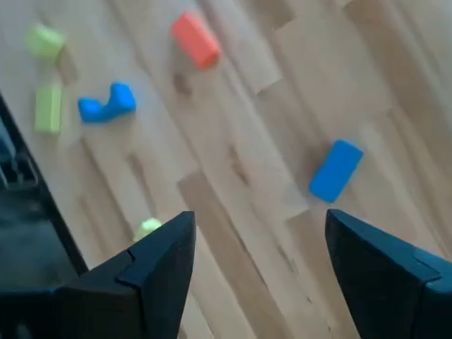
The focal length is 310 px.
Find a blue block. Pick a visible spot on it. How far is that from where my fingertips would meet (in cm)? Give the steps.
Where the fingertips would meet: pixel (264, 222), depth ≈ 10.9 cm
Blue block: pixel (335, 169), depth ≈ 31.4 cm
Ahead = object depth - fingertip depth = 31.4 - 10.9 = 20.5 cm
Right of the fingertips ≈ 9.4 cm
Down from the fingertips ≈ -1.9 cm
Total distance = sqrt(ahead^2 + right^2 + down^2) = sqrt(20.5^2 + 9.4^2 + (-1.9)^2) = 22.6 cm
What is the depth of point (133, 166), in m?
0.40
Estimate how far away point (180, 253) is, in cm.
8.4
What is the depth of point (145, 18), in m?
0.38
